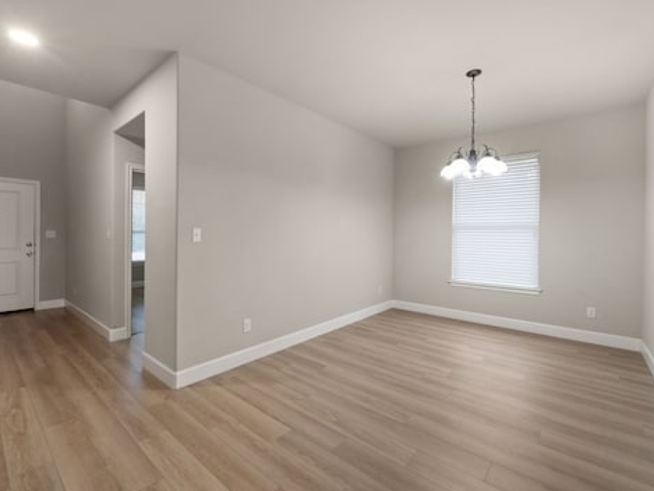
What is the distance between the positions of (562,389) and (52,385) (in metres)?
4.17

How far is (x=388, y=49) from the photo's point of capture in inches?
101

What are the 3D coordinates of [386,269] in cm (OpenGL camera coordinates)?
(96, -37, -536)

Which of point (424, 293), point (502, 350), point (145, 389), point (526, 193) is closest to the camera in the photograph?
point (145, 389)

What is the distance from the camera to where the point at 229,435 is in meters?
2.11

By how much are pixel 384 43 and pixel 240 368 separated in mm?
3052

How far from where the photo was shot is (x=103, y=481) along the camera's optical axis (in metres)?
1.69

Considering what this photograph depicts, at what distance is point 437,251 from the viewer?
5034 millimetres

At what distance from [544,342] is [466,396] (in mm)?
1908

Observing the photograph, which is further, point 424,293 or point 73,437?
point 424,293

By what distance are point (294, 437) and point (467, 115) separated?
3.83 meters

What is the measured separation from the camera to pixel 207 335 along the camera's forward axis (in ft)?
9.44

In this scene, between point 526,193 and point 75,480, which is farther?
point 526,193

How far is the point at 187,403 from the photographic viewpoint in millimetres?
2464

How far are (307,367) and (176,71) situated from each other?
2838 millimetres

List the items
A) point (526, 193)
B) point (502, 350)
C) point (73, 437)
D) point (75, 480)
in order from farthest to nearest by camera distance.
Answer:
point (526, 193) → point (502, 350) → point (73, 437) → point (75, 480)

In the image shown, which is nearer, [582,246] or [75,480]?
[75,480]

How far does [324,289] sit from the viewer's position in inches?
163

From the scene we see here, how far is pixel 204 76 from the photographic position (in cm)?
273

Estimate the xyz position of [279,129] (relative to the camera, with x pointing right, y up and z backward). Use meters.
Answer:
(-0.52, 1.27, -3.44)

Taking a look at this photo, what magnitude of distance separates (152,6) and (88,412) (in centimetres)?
280

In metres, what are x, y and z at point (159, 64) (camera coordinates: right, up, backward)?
(-1.50, 1.62, -2.78)

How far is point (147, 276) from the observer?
3.03 meters
